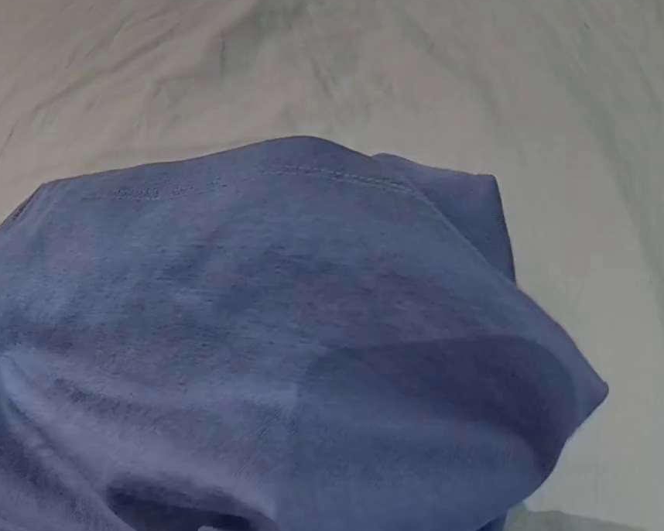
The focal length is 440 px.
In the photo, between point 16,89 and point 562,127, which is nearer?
point 562,127

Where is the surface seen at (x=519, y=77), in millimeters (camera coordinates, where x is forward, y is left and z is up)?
(197, -93, 94)

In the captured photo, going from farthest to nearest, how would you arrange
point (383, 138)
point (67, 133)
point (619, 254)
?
point (67, 133)
point (383, 138)
point (619, 254)

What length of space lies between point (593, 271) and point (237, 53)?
193mm

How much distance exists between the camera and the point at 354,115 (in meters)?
0.186

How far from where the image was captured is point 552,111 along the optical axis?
0.186m

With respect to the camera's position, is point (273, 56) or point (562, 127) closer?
point (562, 127)

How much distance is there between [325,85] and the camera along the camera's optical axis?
7.76 inches

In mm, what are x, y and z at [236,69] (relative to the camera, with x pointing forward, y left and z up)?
(210, 43, 101)

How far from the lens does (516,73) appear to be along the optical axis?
0.199 metres

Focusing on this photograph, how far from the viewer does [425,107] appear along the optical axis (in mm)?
187

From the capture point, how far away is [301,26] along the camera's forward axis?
0.225 meters

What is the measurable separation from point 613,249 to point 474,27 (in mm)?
141

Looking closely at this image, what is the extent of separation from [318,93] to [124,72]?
0.118 metres

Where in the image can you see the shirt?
[183, 341]

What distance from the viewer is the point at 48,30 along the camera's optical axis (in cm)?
28.3

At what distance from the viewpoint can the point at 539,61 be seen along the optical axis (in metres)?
0.204

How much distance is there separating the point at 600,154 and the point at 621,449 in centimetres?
12.2
